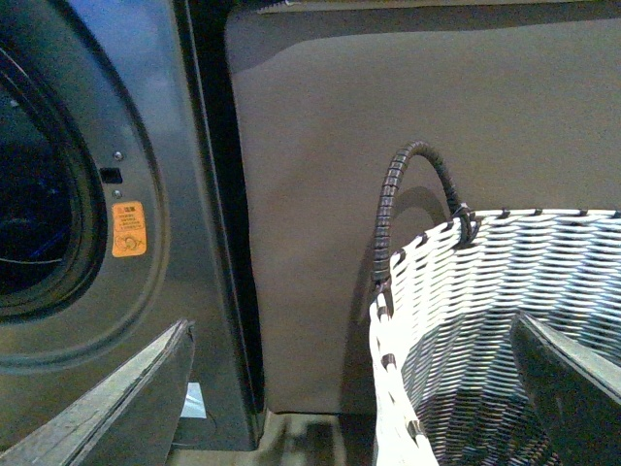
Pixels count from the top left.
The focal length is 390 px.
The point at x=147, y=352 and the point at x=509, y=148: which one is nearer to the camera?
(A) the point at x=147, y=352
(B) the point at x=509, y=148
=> (A)
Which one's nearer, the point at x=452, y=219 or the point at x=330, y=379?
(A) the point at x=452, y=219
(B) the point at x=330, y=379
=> (A)
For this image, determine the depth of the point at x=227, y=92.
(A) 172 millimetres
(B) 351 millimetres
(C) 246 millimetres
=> (B)
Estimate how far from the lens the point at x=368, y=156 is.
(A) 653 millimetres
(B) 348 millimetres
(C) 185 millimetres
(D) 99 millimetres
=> (B)
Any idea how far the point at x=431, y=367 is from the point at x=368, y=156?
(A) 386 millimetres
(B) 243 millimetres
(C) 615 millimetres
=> (B)
